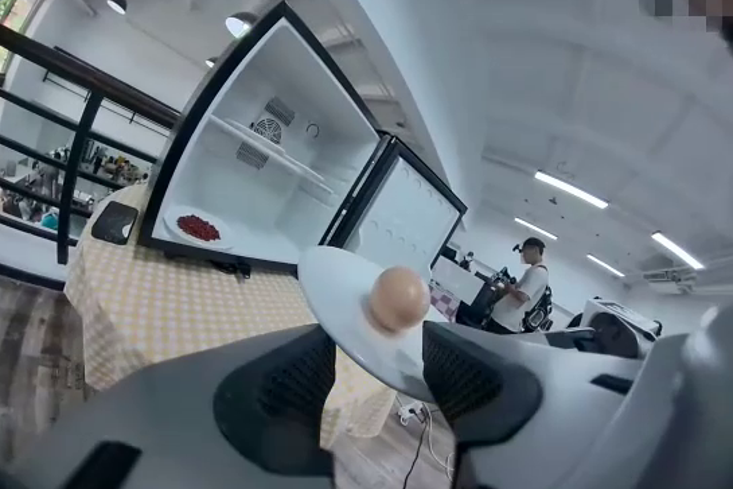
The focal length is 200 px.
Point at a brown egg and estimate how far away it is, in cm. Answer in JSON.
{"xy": [398, 299], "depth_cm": 11.1}
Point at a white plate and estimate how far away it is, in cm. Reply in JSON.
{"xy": [222, 228], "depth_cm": 38.5}
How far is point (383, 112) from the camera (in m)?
3.998
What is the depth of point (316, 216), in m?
0.567
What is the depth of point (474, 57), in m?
2.036
